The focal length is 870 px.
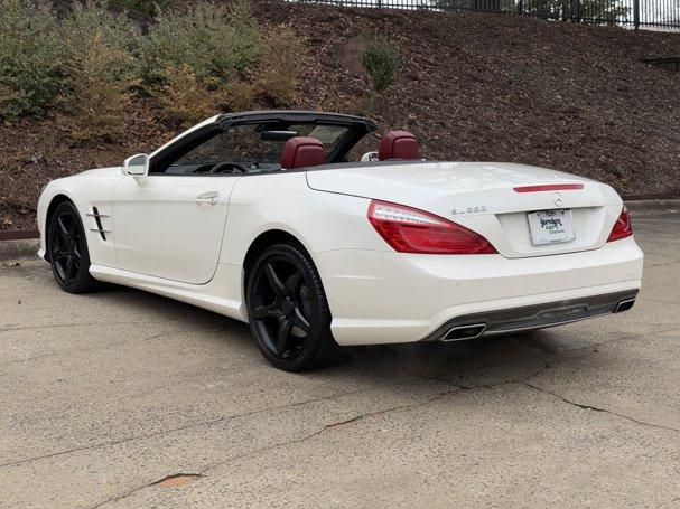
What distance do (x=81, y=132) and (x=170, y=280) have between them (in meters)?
5.68

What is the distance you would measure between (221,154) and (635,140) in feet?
36.3

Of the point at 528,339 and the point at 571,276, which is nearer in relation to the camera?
the point at 571,276

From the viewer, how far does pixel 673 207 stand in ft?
42.5

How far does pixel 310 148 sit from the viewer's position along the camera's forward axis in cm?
509

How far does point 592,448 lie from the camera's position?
11.8ft

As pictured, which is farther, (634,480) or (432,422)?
(432,422)

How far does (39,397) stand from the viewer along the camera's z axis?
431cm

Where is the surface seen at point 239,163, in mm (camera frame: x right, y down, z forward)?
(-675, -607, 5852)

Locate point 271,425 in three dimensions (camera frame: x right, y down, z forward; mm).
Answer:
(-304, 764, 3902)

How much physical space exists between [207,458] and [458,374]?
1.64m

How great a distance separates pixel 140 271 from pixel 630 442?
3.47 m

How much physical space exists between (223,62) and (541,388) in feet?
31.2

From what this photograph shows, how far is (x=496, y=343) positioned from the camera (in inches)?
209

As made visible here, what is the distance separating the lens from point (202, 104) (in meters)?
11.5

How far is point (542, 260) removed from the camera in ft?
14.1

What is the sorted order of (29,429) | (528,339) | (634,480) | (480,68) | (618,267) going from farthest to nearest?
(480,68)
(528,339)
(618,267)
(29,429)
(634,480)

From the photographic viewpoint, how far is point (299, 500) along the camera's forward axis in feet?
10.3

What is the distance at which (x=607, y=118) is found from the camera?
52.3ft

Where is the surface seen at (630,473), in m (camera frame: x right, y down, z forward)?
(1.10, 0.84, 3.33)

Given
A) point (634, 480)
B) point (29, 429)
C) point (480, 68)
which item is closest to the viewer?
point (634, 480)

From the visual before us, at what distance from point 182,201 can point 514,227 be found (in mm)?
2170

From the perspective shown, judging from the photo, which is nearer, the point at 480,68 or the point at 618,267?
the point at 618,267
